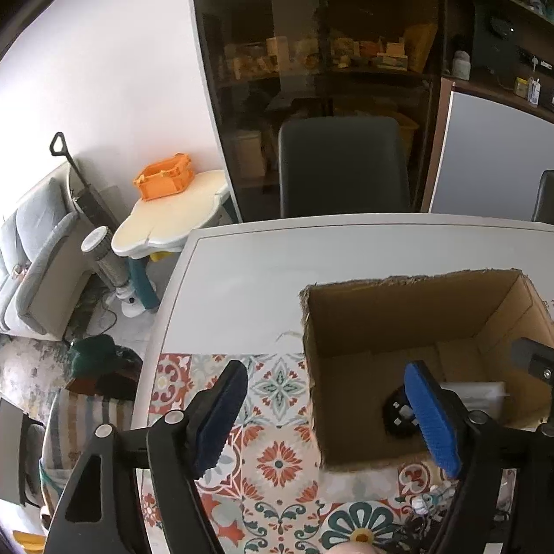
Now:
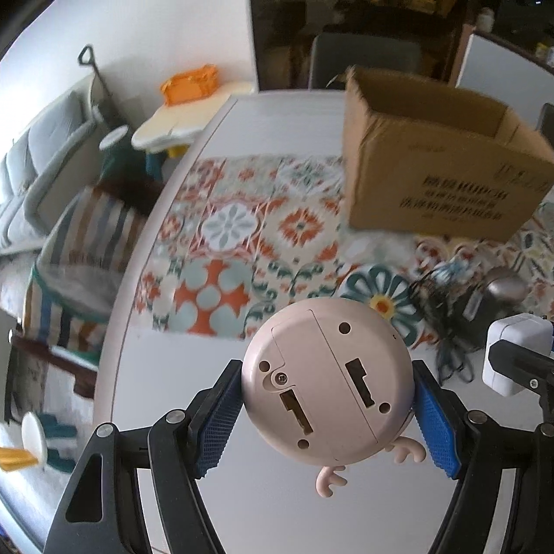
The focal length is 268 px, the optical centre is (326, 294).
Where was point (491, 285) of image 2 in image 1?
hidden
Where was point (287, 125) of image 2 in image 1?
[252, 295]
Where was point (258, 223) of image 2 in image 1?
[236, 458]
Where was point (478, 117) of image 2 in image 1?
[479, 298]
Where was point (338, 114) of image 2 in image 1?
[310, 267]
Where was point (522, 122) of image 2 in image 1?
[536, 305]
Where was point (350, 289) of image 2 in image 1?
[332, 526]
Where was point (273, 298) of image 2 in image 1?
[264, 535]
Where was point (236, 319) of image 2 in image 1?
[236, 548]
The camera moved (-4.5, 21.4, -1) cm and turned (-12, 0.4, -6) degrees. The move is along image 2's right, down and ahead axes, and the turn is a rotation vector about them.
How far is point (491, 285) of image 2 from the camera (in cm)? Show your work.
In image 1: hidden, so can't triangulate
Estimated depth ≈ 25.8 cm
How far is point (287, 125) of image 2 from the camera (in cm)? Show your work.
In image 1: (252, 295)
Lens distortion: too large to triangulate
Estimated depth ≈ 41.8 cm
